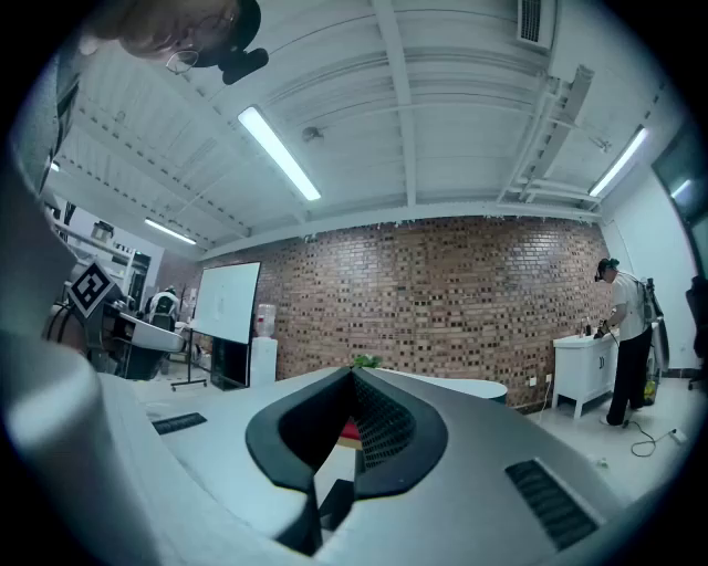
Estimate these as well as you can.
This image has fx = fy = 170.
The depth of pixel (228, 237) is 153.0 in.
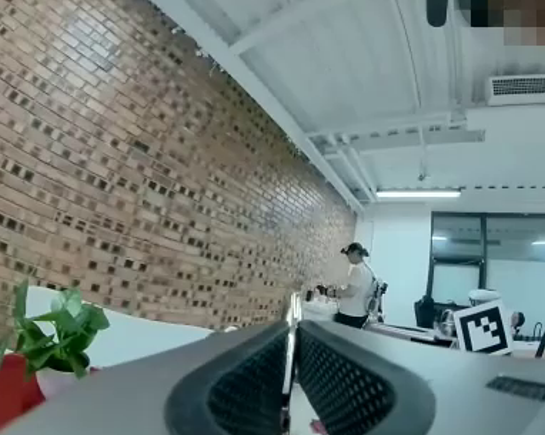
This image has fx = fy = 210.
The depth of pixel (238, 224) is 78.6 in.
